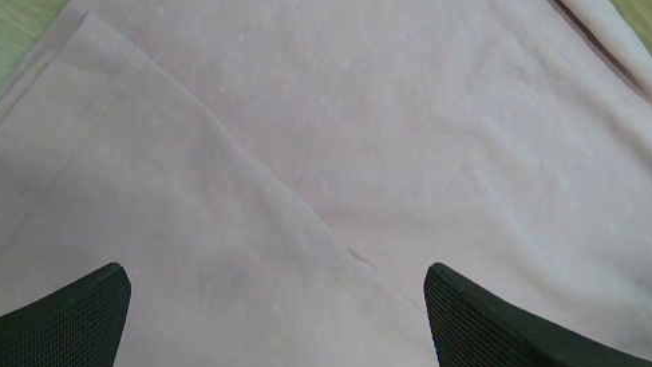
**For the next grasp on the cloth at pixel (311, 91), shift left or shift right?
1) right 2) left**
1

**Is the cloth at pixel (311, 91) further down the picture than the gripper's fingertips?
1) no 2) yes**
1

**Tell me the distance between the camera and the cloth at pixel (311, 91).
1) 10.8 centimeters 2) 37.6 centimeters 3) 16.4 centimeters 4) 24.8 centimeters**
4

